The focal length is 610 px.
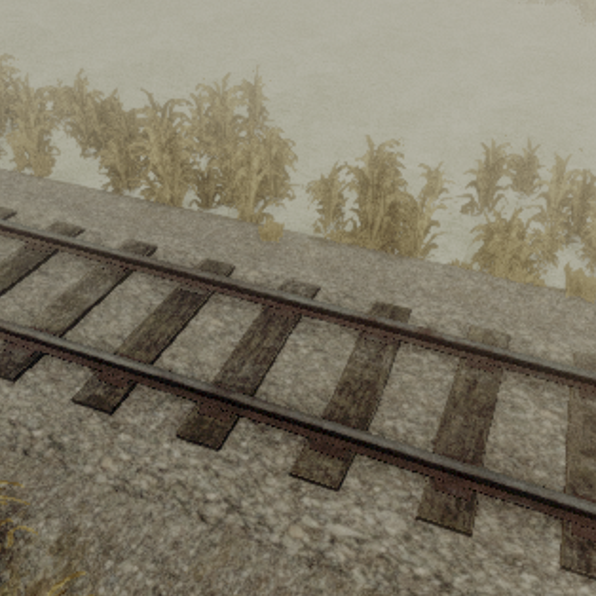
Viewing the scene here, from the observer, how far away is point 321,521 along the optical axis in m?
5.80

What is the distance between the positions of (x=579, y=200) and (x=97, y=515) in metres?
7.86

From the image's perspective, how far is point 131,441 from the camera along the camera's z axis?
21.4 ft

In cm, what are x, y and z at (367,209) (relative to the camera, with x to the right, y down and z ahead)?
(106, -135, 895)

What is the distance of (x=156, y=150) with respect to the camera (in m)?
10.1

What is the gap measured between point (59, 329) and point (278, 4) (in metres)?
19.3

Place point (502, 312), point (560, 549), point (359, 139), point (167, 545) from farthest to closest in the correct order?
point (359, 139) → point (502, 312) → point (167, 545) → point (560, 549)

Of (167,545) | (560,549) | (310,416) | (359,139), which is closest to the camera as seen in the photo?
(560,549)

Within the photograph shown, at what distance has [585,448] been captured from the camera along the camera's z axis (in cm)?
600

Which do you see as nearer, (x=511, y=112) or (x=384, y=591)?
(x=384, y=591)

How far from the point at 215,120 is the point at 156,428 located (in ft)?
23.6

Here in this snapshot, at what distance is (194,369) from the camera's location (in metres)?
7.15

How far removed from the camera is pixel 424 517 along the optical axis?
223 inches

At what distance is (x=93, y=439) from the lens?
6.60 metres

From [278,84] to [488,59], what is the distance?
6617mm

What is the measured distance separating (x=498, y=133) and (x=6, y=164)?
424 inches

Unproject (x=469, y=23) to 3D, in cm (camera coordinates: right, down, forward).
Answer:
(622, -993, 2005)

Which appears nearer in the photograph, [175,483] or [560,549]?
[560,549]

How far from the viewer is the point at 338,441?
6.24m

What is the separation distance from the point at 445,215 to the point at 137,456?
7021mm

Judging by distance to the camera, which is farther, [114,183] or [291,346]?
[114,183]

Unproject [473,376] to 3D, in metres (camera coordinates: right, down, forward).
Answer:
(1.95, 0.82, 6.74)

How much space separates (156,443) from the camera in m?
6.49
